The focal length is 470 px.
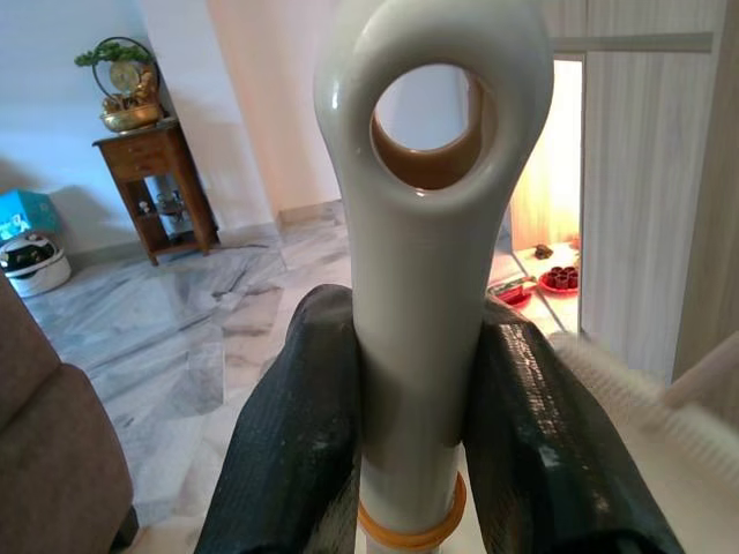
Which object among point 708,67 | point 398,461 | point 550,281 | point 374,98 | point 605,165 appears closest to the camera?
point 374,98

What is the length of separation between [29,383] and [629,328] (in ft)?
3.704

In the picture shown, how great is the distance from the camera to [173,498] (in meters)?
1.114

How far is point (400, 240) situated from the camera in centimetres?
6.3

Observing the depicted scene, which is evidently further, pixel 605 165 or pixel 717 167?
pixel 605 165

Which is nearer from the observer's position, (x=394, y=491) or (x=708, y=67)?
(x=394, y=491)

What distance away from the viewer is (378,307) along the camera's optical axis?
0.069 metres

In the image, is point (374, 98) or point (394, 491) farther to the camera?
point (394, 491)

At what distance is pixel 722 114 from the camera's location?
2.036 feet

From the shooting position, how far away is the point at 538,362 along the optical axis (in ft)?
0.225

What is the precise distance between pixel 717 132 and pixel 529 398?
2.460 feet

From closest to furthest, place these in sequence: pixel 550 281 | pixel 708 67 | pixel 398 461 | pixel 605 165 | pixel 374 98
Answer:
pixel 374 98 < pixel 398 461 < pixel 708 67 < pixel 605 165 < pixel 550 281

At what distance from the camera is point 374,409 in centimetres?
7.9

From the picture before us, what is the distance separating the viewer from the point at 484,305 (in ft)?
0.244

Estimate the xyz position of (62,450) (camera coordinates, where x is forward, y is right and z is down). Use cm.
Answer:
(81.6, -54.3, 30.7)

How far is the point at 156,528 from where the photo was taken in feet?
3.428

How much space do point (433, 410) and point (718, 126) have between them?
0.745 metres

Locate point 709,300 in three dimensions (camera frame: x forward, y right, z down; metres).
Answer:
(0.753, 0.535, 0.042)

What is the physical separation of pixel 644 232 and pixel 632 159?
13.3 cm

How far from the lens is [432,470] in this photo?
87 mm

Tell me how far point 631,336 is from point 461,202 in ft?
3.448

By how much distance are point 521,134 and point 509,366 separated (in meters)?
0.032

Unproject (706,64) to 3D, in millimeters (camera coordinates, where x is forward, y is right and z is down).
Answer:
(632, 443, -282)
